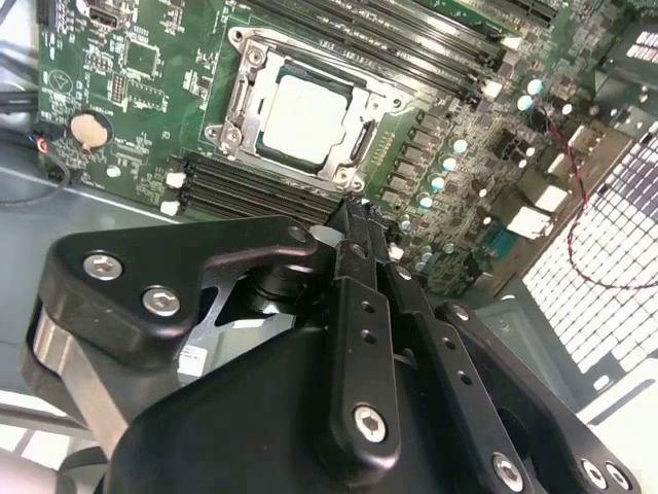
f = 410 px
How far is point (x=486, y=184) from me, looking through this camera?
Options: 26.2 centimetres | 64.4 centimetres | 16.7 centimetres | 41.0 centimetres
26.2 centimetres
Depth order question: does point (x=591, y=404) come after point (x=444, y=233) going away from the camera?
Options: No | Yes
No
Compute the depth of point (x=264, y=206) in camera coordinates.
Options: 17.3 centimetres | 26.8 centimetres
26.8 centimetres
Where along the depth axis is point (x=551, y=20), counting from the camera?
Options: 143.6 centimetres | 38.8 centimetres | 74.6 centimetres | 20.1 centimetres
20.1 centimetres
